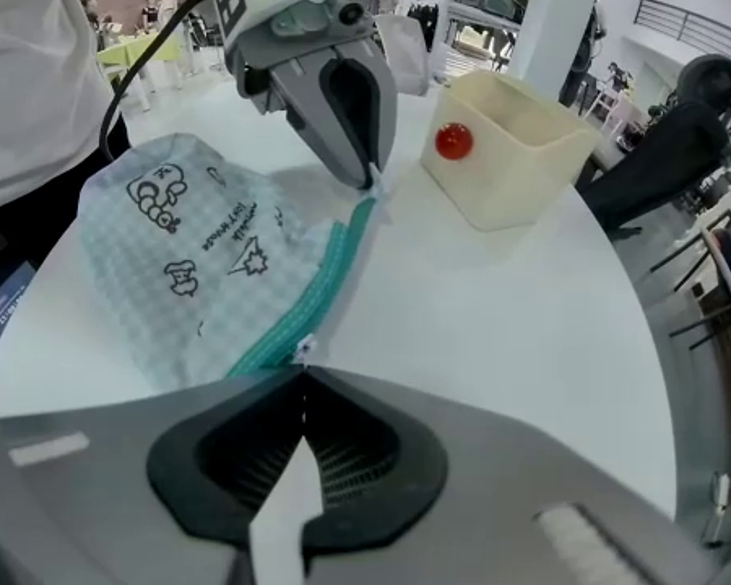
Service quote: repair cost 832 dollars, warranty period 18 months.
(1) If I'm looking through this camera, how far away is the point at (142, 46) (m)? Format: JSON
Solution: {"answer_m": 0.952}
(2) Say the depth of the point at (276, 148). Report lengths in m. Format: JSON
Solution: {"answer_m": 0.219}
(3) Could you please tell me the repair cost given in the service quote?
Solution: The repair cost is 832 dollars.
(4) What is the depth value of the point at (462, 332) (m)? Format: JSON
Solution: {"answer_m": 0.161}
(5) In this picture, how far from the camera is the zip at (307, 285) (m)? Format: JSON
Solution: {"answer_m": 0.123}
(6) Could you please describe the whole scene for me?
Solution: Two grey gripper jaws with dark inner surfaces are near a light blue checked fabric item with a teal zip, lying on a white table. A cream open container with a shiny red round spot on its side stands nearby. Behind the table is a bright indoor space with a person in a white top, furniture and other equipment.
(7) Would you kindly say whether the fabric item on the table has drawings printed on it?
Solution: Yes, it does.
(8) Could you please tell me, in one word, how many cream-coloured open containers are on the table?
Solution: One
